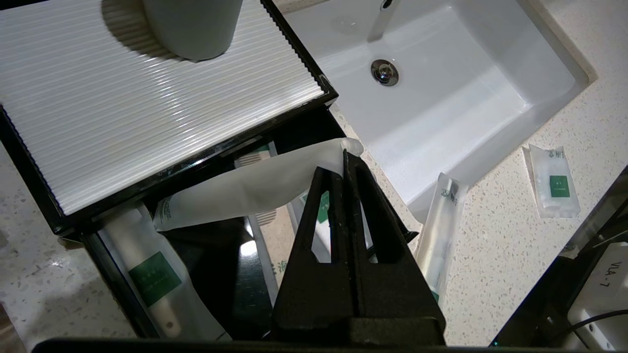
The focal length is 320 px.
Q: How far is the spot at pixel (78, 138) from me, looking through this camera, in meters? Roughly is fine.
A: 0.20 meters.
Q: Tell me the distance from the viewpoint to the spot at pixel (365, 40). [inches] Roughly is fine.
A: 21 inches.
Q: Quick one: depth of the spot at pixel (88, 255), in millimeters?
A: 236 millimeters.
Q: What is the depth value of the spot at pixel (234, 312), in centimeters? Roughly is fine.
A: 24 centimeters.
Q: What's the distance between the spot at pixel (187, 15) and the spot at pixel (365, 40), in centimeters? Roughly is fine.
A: 39 centimeters.
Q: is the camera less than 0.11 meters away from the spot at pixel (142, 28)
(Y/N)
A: N.
